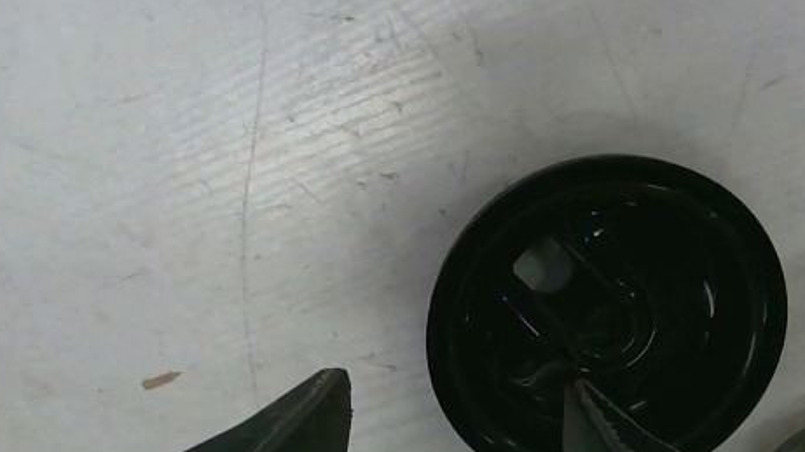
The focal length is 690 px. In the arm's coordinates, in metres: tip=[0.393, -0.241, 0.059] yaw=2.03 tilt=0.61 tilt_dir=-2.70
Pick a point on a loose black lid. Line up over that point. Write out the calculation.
Loose black lid: pixel (620, 304)
Where the gripper would land: (456, 358)
Offset right in the picture ≈ 0.043 m
Offset up in the picture ≈ 0.010 m
Picture right, in the arm's axes = (cos(yaw), sin(yaw)) = (cos(2.03), sin(2.03)) = (-0.443, 0.896)
Picture up, in the arm's axes = (-sin(yaw), cos(yaw)) = (-0.896, -0.443)
Move = offset right × picture right + offset up × picture up = 0.043 × (-0.443, 0.896) + 0.010 × (-0.896, -0.443) = (-0.028, 0.034) m
New position = tip + move = (0.393, -0.241) + (-0.028, 0.034) = (0.365, -0.207) m
Distance to move = √((-0.028)² + 0.034²) = 0.044 m
Lined up already (within 0.02 m)? 0.044 ≥ 0.02, so no
